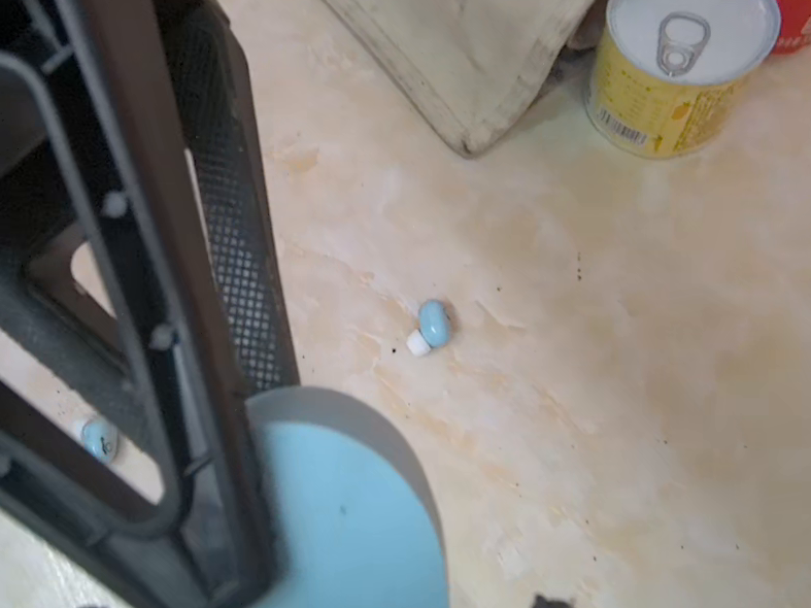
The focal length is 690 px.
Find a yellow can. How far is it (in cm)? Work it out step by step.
Pixel: (695, 14)
Opposite edges: (608, 6), (739, 92)
Apparent size = √((739 − 608)² + (92 − 6)²) = 157 px
True size ≈ 6.9 cm
Distance from the camera = focal length × true size ÷ apparent size = 690 × 6.9 ÷ 157 = 30.3 cm
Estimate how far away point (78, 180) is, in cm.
7.4
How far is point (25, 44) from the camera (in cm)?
7.3
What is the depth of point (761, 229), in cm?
34.5
